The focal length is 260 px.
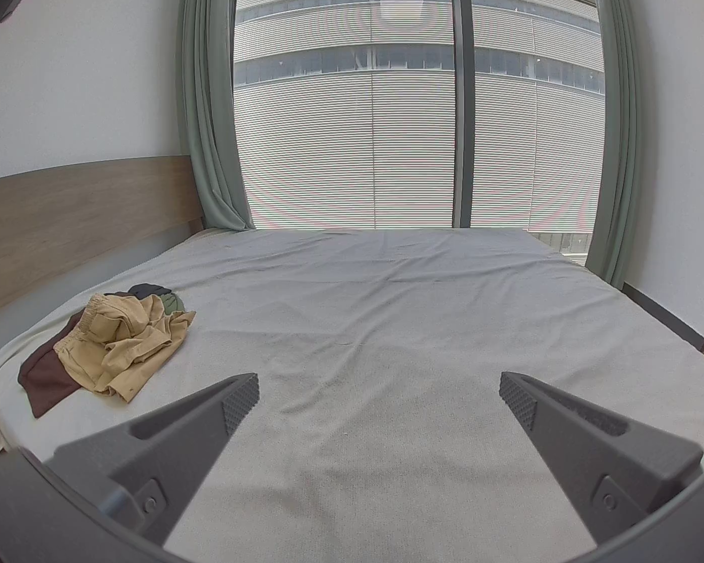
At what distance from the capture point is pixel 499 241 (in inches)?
43.83

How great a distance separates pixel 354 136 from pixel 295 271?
0.905m

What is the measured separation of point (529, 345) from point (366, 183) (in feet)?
4.030

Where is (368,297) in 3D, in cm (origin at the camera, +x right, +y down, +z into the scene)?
(4.6, 4.4, 72.6)

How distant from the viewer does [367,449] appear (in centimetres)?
33.6

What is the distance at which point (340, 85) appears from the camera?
1.217 metres

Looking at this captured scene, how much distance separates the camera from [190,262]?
1027mm

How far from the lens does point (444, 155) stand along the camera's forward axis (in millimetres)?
1336

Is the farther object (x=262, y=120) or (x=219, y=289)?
(x=262, y=120)

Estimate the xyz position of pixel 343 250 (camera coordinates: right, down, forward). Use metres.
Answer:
(-0.038, -0.132, 1.104)

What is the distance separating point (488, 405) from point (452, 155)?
1390 millimetres

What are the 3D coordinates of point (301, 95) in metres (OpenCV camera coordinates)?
(-0.312, -1.043, 1.252)

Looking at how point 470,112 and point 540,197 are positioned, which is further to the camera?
point 540,197

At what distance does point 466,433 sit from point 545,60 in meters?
1.802

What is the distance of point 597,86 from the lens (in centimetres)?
86.5

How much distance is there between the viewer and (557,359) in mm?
416

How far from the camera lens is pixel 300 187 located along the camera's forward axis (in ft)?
4.820

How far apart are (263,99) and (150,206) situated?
0.870m

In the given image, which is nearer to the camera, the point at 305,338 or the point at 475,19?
the point at 305,338

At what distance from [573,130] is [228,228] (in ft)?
7.045

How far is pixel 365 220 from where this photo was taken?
5.003ft

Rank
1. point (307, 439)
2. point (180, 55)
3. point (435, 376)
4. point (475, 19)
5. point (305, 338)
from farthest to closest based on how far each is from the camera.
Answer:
point (180, 55) → point (475, 19) → point (305, 338) → point (435, 376) → point (307, 439)

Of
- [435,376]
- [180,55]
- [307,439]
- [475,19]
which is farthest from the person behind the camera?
[180,55]
